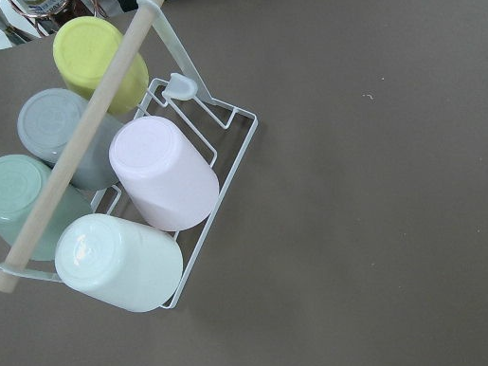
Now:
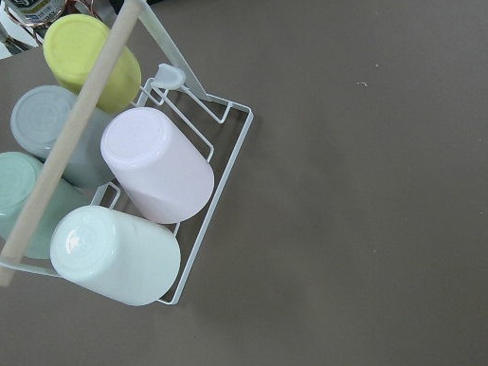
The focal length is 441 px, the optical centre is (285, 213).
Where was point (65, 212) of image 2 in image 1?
[72, 219]
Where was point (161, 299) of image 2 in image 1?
[162, 305]
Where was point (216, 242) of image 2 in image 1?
[216, 247]
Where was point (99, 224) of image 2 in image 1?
[106, 232]
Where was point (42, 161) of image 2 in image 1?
[49, 166]
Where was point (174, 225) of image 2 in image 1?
[177, 231]
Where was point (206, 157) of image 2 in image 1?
[209, 163]
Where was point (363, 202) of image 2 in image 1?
[364, 215]
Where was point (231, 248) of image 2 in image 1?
[231, 255]
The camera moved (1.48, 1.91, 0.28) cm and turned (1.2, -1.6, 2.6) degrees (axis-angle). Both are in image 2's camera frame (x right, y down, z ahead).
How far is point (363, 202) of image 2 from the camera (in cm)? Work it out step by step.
Match in image 1: (364, 215)
Lens distortion: small
With the camera's turn undone = (364, 215) rotated by (-1.2, 1.6, -2.6) degrees = (377, 220)
Parallax in y = 220 - 202 = 18 px
Pixels from centre = 220 - 213 = 7 px
Depth = (focal length * move down - pixels from centre * move ahead) / parallax = (441 * 1.91 - 7 * 0.28) / 18 = (842.31 - 1.96) / 18 = 840.35 / 18 = 46.7 cm
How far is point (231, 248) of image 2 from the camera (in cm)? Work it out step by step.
Match in image 1: (231, 255)
Lens distortion: small
With the camera's turn undone = (231, 255) rotated by (-1.2, 1.6, -2.6) degrees = (246, 266)
Parallax in y = 266 - 248 = 18 px
Pixels from centre = 266 - 213 = 53 px
Depth = (focal length * move down - pixels from centre * move ahead) / parallax = (441 * 1.91 - 53 * 0.28) / 18 = (842.31 - 14.84) / 18 = 827.47 / 18 = 46.0 cm
